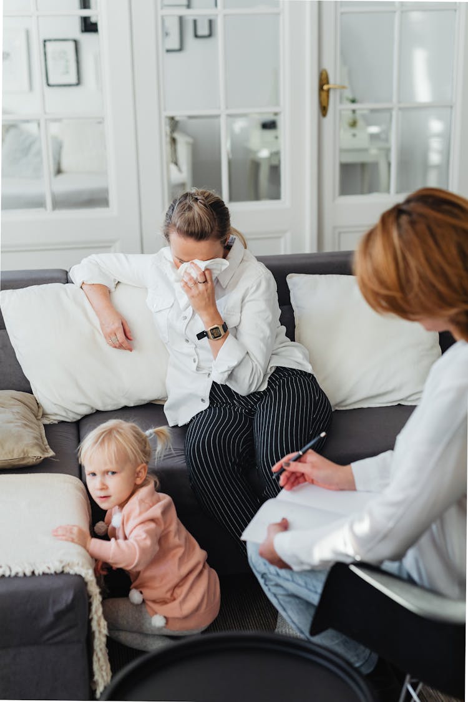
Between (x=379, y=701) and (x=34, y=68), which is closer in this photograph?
(x=379, y=701)

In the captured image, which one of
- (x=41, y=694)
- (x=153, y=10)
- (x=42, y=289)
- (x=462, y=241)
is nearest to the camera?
(x=462, y=241)

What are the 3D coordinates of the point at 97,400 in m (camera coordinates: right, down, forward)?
(-0.42, 0.15, 2.35)

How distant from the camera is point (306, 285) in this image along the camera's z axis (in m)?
2.55

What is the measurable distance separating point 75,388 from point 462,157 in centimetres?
201

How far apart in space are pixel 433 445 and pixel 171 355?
1.31 meters

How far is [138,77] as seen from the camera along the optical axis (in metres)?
2.98

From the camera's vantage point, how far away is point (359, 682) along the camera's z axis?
115cm

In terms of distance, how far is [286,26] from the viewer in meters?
3.05

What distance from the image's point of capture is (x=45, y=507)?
177cm

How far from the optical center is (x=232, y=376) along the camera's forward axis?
7.09ft

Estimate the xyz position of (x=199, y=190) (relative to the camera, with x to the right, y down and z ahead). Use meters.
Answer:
(-0.10, -0.46, 2.20)

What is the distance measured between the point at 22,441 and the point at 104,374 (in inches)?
15.9

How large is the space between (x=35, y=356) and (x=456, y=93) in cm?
212

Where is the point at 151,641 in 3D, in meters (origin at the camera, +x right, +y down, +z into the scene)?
(-0.20, 0.69, 1.83)

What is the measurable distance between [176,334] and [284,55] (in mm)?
1438

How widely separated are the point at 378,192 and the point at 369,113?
13.4 inches

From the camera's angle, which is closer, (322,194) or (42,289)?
(42,289)

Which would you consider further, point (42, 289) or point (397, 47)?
point (397, 47)

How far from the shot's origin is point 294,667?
3.94 ft

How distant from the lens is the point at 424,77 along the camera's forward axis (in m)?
3.27

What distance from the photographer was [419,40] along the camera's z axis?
127 inches

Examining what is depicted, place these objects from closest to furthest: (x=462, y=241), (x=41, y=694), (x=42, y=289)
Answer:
(x=462, y=241)
(x=41, y=694)
(x=42, y=289)
